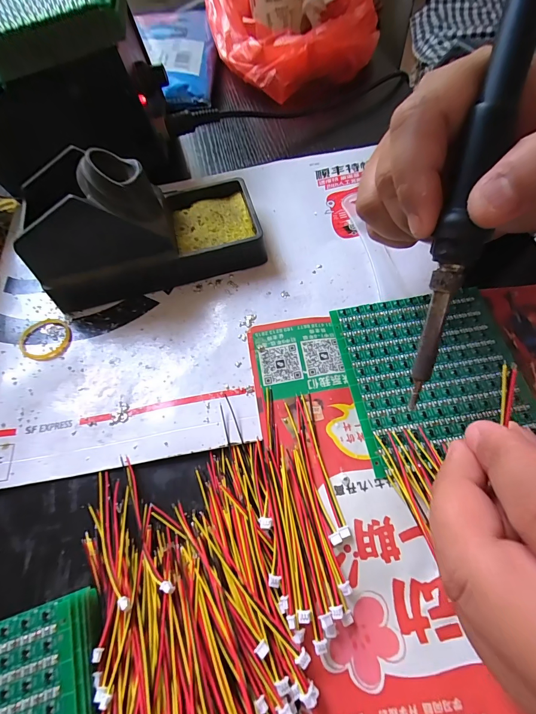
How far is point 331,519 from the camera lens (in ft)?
0.512

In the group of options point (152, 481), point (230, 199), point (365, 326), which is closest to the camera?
point (152, 481)

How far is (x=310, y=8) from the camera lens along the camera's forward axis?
384 millimetres

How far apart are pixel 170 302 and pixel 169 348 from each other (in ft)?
0.132

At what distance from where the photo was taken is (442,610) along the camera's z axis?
0.466 ft

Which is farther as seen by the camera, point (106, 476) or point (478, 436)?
point (106, 476)

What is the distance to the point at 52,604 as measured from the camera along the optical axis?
5.46 inches

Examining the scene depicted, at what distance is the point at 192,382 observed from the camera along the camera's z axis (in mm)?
202

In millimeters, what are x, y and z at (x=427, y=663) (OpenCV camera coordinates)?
(65, 125, 136)

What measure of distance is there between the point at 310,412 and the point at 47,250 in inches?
7.27

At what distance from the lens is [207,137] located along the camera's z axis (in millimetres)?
328

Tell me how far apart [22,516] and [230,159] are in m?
0.316

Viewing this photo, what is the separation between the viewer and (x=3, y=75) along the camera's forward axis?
224 mm

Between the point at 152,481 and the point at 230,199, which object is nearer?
the point at 152,481

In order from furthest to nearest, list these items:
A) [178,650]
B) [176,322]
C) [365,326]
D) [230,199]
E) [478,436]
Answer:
[230,199]
[176,322]
[365,326]
[178,650]
[478,436]

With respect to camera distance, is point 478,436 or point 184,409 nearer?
point 478,436

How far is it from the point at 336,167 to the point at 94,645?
1.134 ft

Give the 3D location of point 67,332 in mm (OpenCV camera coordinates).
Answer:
(-138, -17, 229)

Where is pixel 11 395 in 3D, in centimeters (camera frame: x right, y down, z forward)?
(-15.8, 2.4, 20.5)

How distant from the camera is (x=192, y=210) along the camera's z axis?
255 millimetres

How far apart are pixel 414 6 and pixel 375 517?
5.853 feet

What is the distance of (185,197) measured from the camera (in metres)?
0.257

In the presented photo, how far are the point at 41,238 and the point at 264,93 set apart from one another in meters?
0.283
